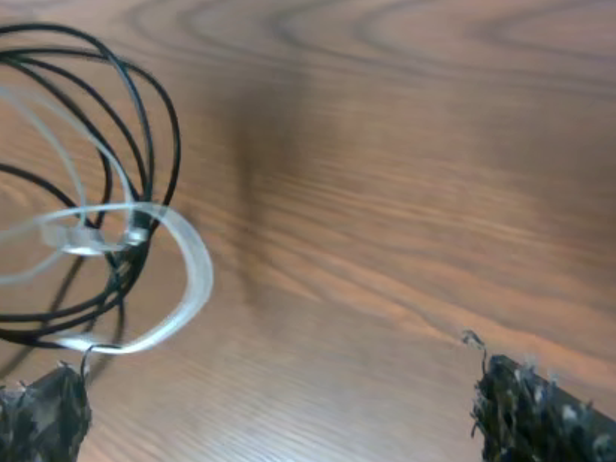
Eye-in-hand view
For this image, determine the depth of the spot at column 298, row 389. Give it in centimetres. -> I'd say 35.0 cm.
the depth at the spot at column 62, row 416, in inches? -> Estimated at 3.7 in.
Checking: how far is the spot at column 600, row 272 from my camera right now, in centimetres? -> Close to 31.7 cm.
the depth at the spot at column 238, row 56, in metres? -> Depth: 0.477 m.
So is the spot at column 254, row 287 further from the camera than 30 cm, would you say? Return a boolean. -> true
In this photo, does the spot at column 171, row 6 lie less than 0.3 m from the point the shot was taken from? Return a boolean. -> false
